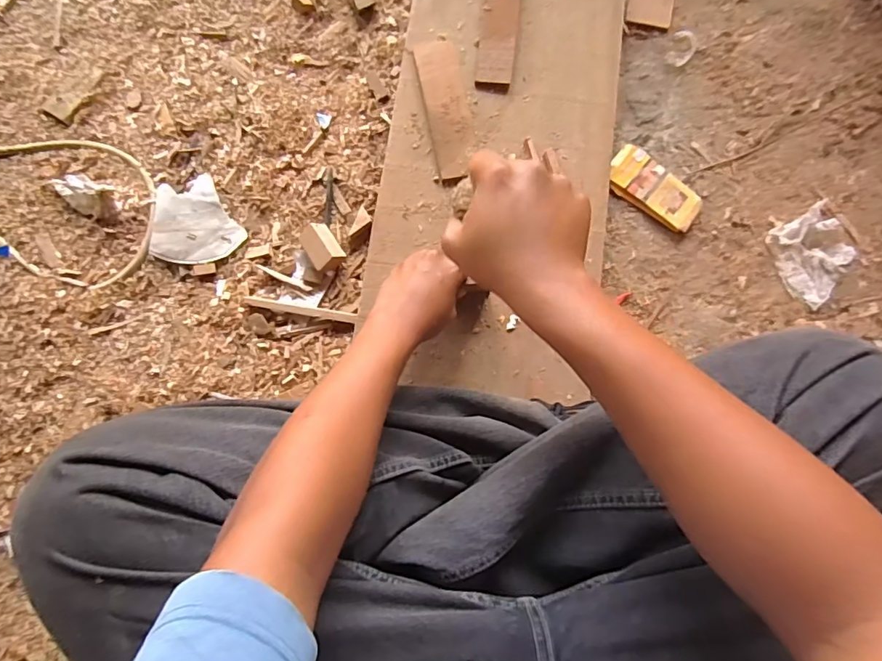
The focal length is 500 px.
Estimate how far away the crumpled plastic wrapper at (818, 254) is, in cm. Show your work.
Edge pixels: (776, 223), (823, 307)
Real size ≈ 11.9 cm
Size in the image = √((823 − 776)² + (307 − 223)²) = 96 px
Depth = focal length × real size ÷ size in the image = 500 × 11.9 ÷ 96 = 62.0 cm
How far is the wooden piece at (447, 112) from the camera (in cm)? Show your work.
Edge pixels: (432, 40), (461, 178)
Real size ≈ 17.6 cm
Size in the image = √((461 − 432)² + (178 − 40)²) = 141 px
Depth = focal length × real size ÷ size in the image = 500 × 17.6 ÷ 141 = 62.4 cm
